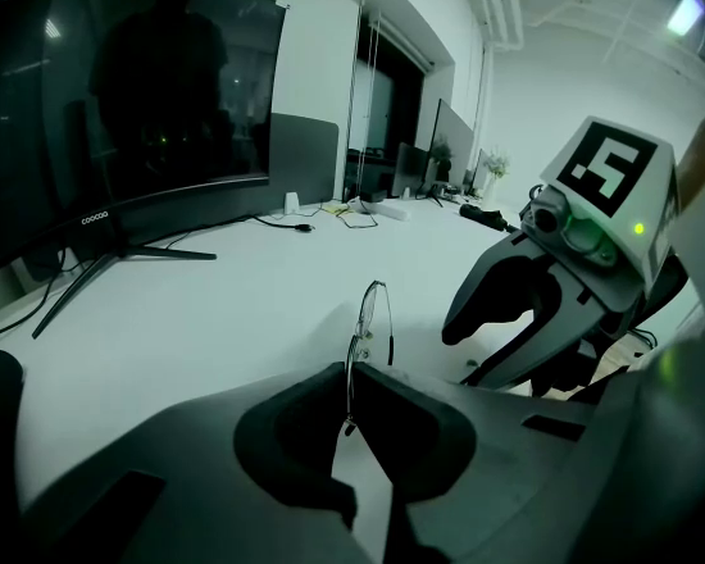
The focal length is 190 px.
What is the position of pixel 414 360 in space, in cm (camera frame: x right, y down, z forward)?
(6.5, 8.2, 19.0)

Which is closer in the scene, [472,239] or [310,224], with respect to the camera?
[310,224]

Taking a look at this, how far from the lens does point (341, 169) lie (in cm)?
86.8

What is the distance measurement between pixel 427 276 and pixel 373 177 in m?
1.19

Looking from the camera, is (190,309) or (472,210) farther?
(472,210)

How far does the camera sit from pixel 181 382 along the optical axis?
0.13m

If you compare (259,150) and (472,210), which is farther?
(472,210)

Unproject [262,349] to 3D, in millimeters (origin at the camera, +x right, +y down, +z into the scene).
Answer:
(-91, 69, 180)

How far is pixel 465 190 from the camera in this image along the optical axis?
163.2cm

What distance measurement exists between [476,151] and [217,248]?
2.93 meters

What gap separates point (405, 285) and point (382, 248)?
0.13 m

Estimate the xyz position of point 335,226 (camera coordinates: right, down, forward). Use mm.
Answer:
(-43, -141, 471)

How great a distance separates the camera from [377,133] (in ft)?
4.04

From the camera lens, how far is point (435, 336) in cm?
21.9

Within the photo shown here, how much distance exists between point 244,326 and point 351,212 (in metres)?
0.49

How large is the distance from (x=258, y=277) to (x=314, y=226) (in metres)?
0.24

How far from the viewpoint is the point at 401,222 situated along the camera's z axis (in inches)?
22.40

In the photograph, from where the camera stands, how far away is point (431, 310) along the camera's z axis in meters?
0.26

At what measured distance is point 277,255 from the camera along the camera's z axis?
324 mm

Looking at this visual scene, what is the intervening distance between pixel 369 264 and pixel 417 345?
0.17m

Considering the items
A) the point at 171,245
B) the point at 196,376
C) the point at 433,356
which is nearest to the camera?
the point at 196,376

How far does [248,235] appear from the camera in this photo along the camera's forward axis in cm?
37.6

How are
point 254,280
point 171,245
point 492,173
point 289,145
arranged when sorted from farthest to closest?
point 492,173
point 289,145
point 171,245
point 254,280
